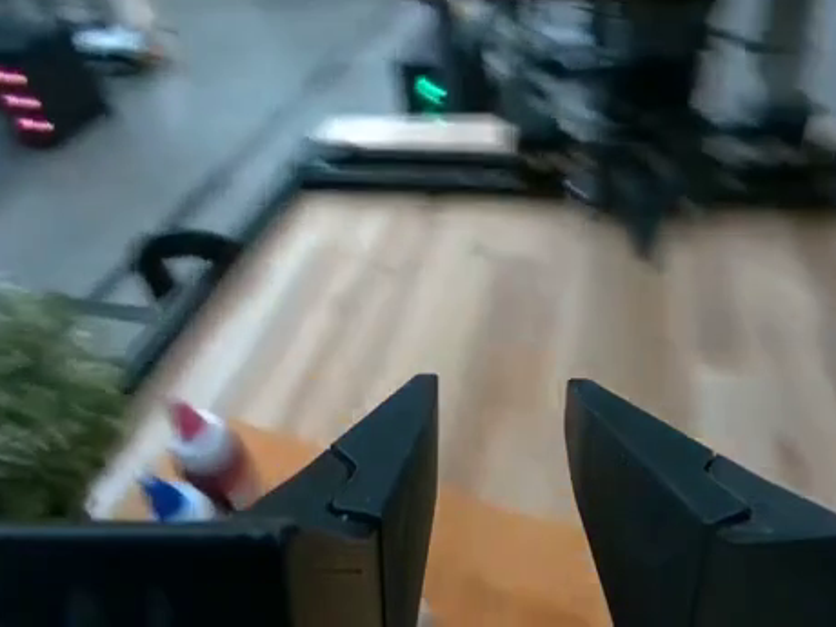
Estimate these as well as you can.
> Based on the hand-eye camera, up or down to aim at the bottle at (177, 502)?
(a) up (b) down
(b)
> Sideways move to line up with the bottle at (177, 502), please.
(a) right: 5 inches (b) left: 5 inches
(b)
> Along the approach direction, how far must the gripper still advance to reach the bottle at (177, 502)?
(a) 10 inches (b) 5 inches (c) 2 inches
(b)
